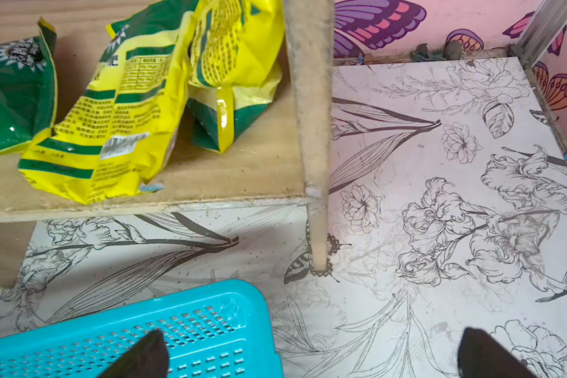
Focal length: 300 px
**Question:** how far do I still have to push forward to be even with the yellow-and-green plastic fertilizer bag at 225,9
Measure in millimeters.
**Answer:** 96 millimeters

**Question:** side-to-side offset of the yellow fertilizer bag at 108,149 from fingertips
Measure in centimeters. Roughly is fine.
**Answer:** left: 12 centimeters

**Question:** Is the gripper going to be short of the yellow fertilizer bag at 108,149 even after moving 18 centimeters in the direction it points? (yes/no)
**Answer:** no

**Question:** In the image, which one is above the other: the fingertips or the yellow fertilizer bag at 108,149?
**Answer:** the yellow fertilizer bag at 108,149

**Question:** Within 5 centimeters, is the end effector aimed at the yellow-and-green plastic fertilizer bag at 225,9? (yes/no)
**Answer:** no

